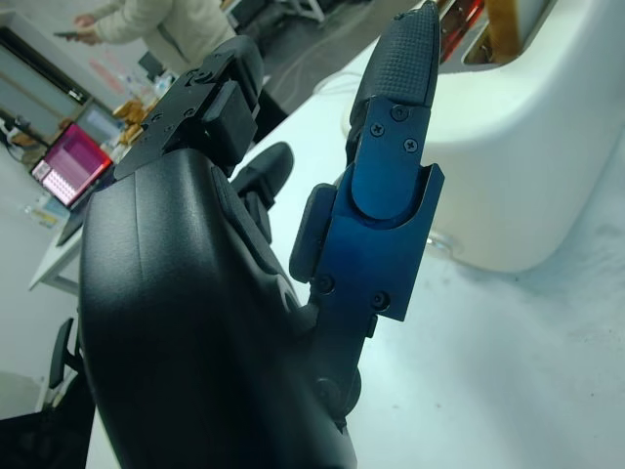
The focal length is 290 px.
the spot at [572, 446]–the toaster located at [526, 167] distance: 6.5in
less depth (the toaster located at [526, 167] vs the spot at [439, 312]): the toaster located at [526, 167]
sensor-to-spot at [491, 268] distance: 8.9in
